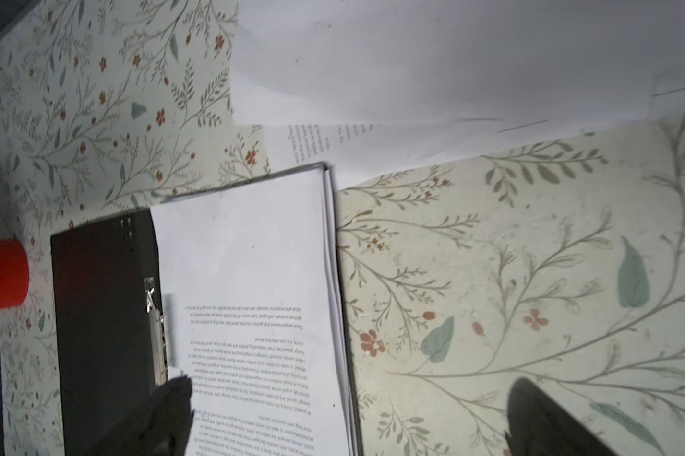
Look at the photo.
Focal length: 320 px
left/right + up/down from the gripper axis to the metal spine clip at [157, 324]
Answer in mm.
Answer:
The gripper should go 198 mm to the left and 161 mm down.
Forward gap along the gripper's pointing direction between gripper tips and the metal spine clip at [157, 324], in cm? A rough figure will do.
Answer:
19 cm along the approach axis.
